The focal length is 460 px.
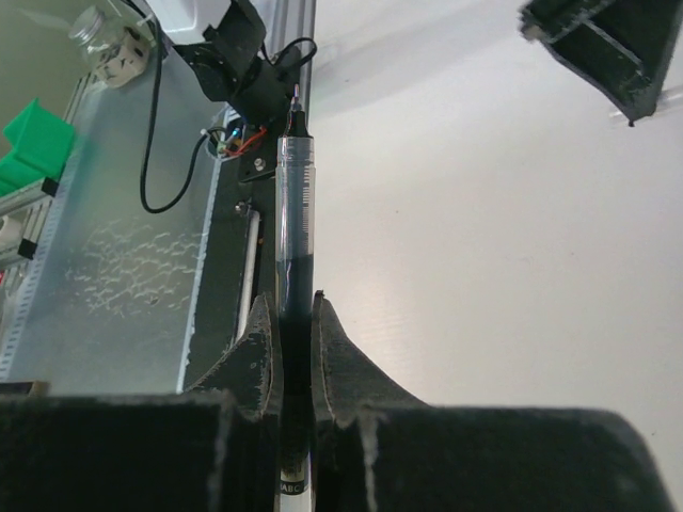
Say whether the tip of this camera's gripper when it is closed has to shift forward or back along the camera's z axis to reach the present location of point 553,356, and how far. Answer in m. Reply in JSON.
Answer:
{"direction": "forward", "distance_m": 0.168}

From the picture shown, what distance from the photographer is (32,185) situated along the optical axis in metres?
0.758

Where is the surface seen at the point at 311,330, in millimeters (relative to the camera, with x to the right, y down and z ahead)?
(-8, 18, 114)

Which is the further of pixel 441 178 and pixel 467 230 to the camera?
pixel 441 178

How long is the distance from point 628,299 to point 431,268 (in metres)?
0.134

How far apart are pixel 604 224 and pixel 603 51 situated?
12.5cm

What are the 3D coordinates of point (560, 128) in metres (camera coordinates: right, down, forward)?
(0.176, -0.103, 0.385)

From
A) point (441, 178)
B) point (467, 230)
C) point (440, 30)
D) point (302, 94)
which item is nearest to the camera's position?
point (467, 230)

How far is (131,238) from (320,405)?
59.0 cm

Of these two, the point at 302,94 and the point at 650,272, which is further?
the point at 302,94

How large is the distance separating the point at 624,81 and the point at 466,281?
0.163 m

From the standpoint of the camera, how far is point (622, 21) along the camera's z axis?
0.248 meters

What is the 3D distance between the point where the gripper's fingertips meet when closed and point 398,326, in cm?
23.6

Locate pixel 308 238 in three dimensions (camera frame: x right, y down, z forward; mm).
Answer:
(-8, -4, 115)

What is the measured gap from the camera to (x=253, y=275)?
1.534 feet

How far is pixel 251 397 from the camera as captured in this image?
73 mm

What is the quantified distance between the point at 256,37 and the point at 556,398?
0.421 m

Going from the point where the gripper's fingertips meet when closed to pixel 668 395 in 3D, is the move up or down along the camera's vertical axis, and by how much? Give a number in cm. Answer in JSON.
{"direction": "down", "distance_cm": 6.4}

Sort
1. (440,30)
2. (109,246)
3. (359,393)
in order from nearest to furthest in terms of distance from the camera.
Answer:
(359,393) → (440,30) → (109,246)

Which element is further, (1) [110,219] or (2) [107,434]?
(1) [110,219]

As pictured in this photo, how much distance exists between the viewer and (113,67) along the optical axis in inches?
30.09

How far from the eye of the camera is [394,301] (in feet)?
1.262

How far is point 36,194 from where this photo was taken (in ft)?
2.452

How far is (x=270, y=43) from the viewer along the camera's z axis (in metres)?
0.635

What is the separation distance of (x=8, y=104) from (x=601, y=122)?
2.122 m

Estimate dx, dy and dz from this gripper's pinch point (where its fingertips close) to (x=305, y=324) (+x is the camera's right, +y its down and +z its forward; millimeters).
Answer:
(5, 1, -32)

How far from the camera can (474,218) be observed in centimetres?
38.5
